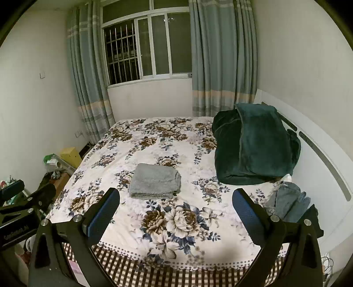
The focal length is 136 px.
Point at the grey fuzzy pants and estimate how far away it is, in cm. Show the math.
Location: (155, 180)
Endpoints: (131, 180), (181, 185)
Apparent size = √((181 - 131)² + (185 - 180)²) = 50 px
Physical size ≈ 31.3 cm
Depth = focal length · physical size / apparent size = 136 · 31.3 / 50 = 85.1 cm
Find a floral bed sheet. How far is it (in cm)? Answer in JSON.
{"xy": [137, 154], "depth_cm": 113.6}
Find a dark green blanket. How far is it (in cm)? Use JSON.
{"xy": [253, 145], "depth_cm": 76.4}
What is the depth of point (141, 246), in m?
0.515
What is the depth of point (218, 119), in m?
1.133
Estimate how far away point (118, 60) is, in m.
1.673
